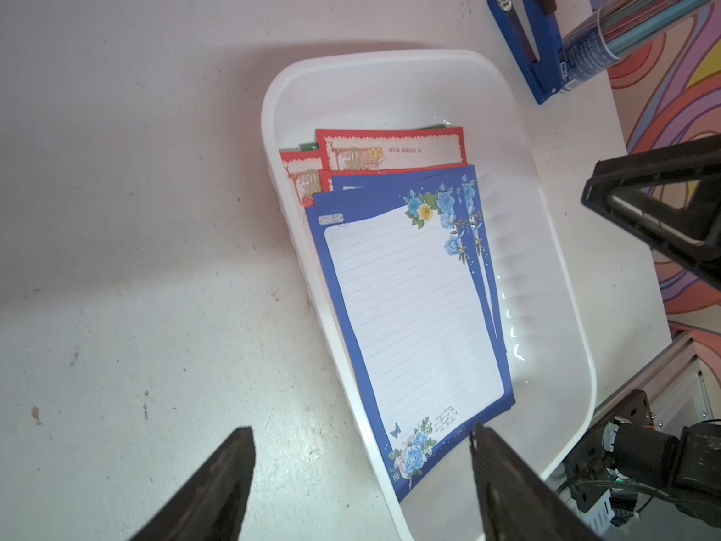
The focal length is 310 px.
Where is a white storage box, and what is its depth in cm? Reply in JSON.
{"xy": [412, 88], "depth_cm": 28.1}
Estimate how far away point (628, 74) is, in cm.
55.7
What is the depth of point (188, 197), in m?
0.23
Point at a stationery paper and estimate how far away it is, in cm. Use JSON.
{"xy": [394, 238], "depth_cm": 30.1}
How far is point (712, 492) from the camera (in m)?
0.30
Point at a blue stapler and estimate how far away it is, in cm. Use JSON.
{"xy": [544, 71], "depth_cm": 41.2}
